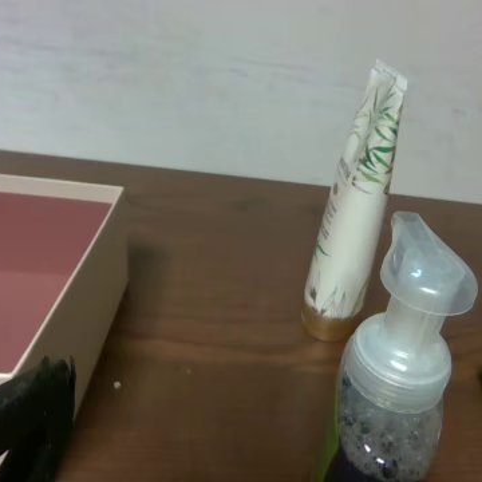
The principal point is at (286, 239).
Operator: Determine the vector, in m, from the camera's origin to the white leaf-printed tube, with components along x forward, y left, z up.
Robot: (0.303, -0.043, 0.002)
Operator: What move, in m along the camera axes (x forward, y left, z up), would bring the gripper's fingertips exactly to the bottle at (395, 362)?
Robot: (0.071, -0.042, -0.012)
